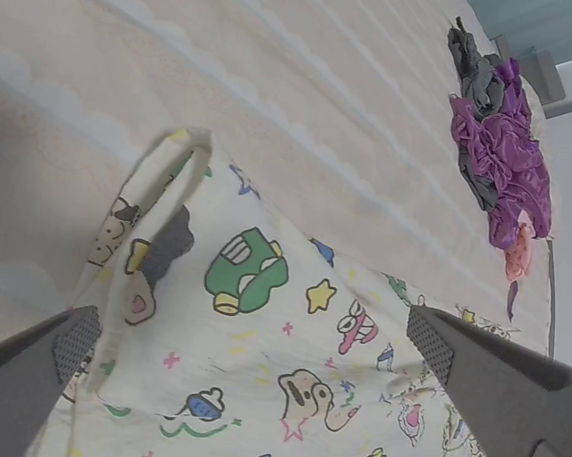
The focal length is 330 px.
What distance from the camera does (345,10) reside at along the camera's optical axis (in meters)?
0.30

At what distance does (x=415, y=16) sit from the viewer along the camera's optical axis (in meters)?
0.47

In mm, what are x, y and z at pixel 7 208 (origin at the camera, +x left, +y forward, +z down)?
(113, 108, -3)

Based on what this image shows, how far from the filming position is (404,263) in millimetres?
323

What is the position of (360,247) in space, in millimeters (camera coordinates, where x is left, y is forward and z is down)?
(-61, 272, 16)

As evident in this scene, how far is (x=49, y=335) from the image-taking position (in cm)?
6.8

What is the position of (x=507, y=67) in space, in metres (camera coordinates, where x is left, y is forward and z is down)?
(-0.454, 0.542, -0.295)

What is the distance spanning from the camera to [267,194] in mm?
209

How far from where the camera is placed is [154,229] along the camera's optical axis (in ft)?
0.46

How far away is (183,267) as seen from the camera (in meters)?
0.15

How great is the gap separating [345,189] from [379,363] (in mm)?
139

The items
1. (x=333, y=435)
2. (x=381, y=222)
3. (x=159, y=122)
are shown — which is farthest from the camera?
(x=381, y=222)

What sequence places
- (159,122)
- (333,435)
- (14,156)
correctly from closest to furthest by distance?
(14,156) < (159,122) < (333,435)

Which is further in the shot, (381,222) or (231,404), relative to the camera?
(381,222)

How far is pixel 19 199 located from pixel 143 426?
0.11 meters

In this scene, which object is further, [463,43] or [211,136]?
[463,43]

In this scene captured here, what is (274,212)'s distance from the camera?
0.19 metres

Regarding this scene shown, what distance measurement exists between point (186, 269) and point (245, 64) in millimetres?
142

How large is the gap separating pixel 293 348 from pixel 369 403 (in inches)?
3.81

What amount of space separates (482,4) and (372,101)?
1.62m

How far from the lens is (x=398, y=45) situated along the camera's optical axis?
0.39 metres

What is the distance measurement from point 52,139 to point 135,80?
0.06 meters

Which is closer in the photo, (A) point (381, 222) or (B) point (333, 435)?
(B) point (333, 435)
